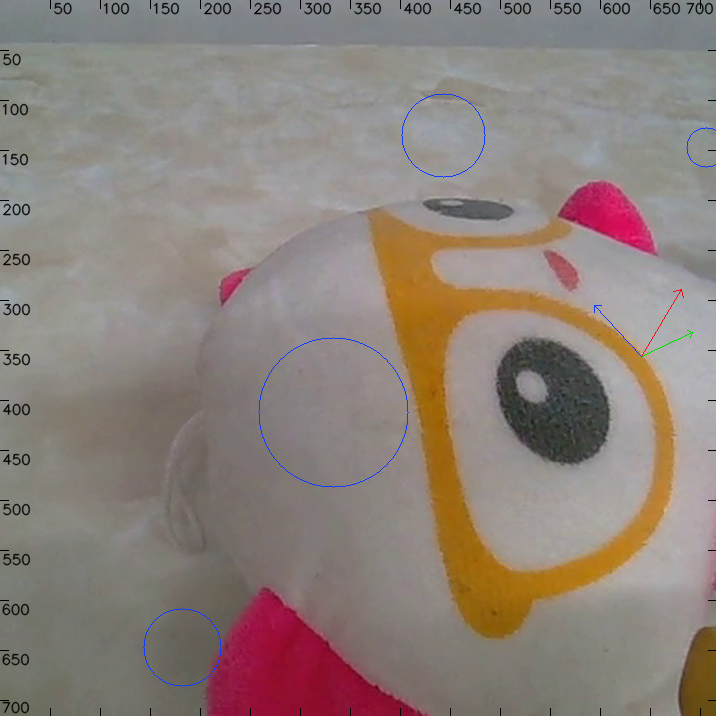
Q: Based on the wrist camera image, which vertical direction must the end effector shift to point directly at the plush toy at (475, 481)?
To point straight at the plush toy at (475, 481), the robot's hand shifts in its camera picture up.
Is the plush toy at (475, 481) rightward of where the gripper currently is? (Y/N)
Y
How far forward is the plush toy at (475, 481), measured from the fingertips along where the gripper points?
The approach-axis offset between the TCP and the plush toy at (475, 481) is 26 millimeters.
